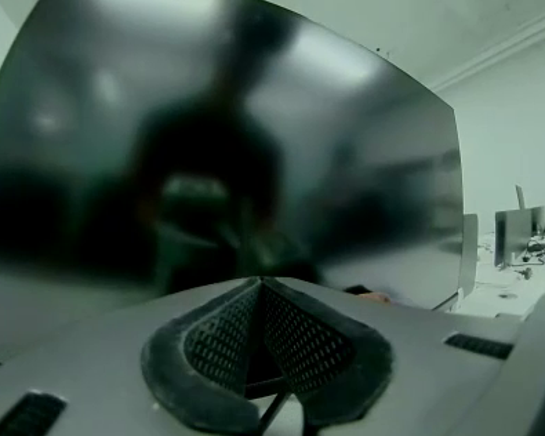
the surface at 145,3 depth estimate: 100 mm
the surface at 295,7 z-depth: 1697 mm
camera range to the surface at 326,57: 175 mm
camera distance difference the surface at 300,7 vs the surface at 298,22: 1543 mm
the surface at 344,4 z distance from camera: 1610 mm
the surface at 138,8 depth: 100 mm
